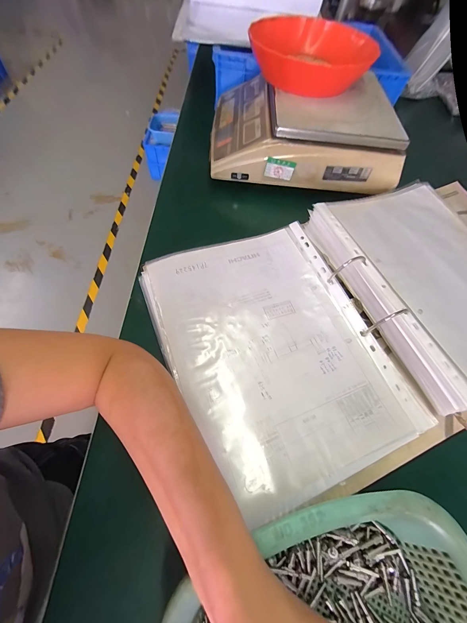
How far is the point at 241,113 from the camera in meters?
0.48

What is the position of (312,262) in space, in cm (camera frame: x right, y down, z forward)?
(11.1, -6.9, 35.8)

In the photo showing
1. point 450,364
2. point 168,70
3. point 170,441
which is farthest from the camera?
point 168,70

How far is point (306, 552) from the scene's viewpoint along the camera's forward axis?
0.21 m

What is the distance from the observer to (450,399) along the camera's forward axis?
0.886 feet

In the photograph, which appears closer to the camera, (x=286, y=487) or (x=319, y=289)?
(x=286, y=487)

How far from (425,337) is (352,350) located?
78mm

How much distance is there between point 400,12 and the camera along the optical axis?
0.96m

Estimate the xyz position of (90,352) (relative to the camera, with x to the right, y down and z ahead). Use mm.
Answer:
(-122, 35, 218)

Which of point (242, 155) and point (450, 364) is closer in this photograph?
point (450, 364)

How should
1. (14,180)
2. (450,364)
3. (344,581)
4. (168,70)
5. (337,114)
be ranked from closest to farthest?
(344,581) < (450,364) < (337,114) < (14,180) < (168,70)

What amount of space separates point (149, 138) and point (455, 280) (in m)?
1.51

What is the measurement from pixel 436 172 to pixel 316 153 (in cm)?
55.2

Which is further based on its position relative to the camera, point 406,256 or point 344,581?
point 406,256

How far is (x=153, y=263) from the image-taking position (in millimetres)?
349

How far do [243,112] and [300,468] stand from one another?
0.57 m

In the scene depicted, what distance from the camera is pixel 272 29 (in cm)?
44.8

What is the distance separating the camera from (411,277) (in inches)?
13.02

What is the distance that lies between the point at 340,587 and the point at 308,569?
0.03 m

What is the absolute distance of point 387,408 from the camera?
274 mm

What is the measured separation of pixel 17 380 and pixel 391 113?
0.59m

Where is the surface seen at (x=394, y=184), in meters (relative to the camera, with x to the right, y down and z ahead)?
(0.270, -0.213, 0.430)

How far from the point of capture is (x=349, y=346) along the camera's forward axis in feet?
1.00
